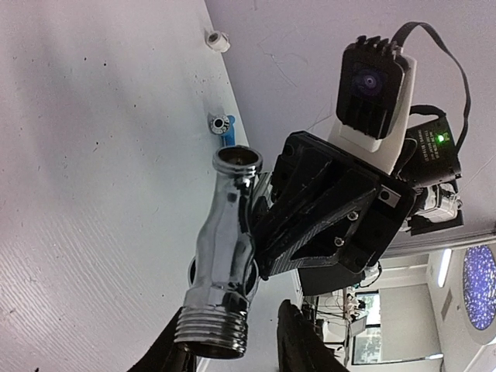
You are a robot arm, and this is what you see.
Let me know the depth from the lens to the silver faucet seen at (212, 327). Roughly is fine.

About 7 cm.

